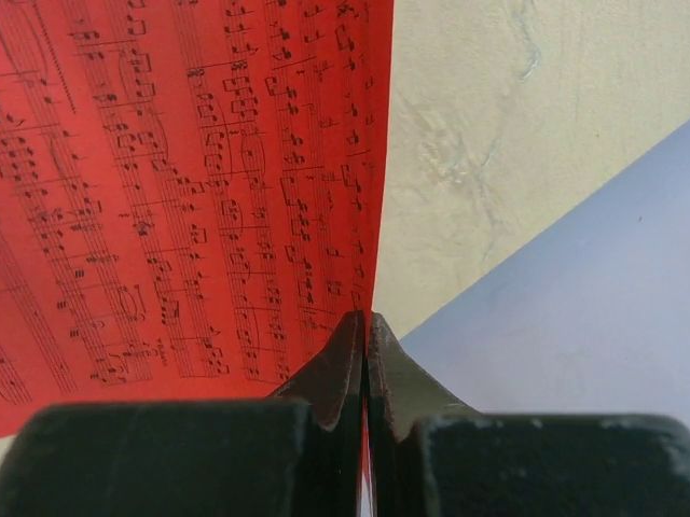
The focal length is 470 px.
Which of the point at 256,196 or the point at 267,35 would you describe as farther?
the point at 256,196

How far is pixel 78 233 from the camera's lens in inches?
7.53

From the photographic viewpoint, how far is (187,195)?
0.646ft

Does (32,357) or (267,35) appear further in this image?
(32,357)

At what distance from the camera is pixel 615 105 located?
27.9cm

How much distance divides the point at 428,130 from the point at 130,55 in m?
0.14

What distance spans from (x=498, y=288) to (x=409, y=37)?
16.9 cm

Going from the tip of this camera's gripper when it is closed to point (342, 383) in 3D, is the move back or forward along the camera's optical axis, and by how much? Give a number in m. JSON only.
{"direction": "back", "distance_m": 0.061}

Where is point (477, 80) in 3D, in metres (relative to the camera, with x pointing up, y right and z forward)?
(0.091, 0.068, 0.237)

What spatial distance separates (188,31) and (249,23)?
0.074 ft

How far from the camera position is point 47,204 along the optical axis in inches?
7.25

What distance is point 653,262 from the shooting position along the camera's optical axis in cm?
27.4

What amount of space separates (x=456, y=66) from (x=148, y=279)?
0.18 metres

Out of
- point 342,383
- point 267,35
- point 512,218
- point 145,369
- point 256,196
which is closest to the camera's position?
point 342,383

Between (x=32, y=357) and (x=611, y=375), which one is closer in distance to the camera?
(x=32, y=357)

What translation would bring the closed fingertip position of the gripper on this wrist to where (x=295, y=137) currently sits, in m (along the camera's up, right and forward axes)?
(0.076, -0.025, 0.038)

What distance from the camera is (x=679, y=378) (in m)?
0.22

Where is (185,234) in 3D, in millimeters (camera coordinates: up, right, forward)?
(10, -68, 203)

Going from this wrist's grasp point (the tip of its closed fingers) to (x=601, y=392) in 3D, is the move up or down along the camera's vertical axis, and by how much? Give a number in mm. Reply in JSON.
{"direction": "down", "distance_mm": 43}

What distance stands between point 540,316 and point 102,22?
26.6 centimetres

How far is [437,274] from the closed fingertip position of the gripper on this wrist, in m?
0.15

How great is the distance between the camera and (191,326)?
0.22 meters

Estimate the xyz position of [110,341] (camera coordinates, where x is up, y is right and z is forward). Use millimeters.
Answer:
(-37, -104, 212)

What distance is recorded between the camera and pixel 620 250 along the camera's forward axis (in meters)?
0.29

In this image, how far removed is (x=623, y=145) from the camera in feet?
0.97

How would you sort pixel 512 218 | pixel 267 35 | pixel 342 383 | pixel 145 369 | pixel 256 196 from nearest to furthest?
pixel 342 383
pixel 267 35
pixel 256 196
pixel 145 369
pixel 512 218

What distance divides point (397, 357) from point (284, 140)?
11.6 cm
